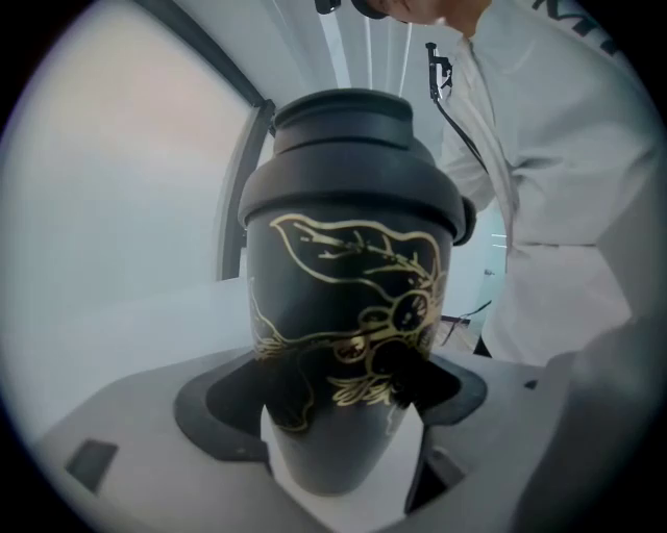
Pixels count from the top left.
- Point to the cup, then give the depth in cm.
- (343, 312), 6.6 cm
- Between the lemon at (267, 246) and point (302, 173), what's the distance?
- I can't see the lemon here.
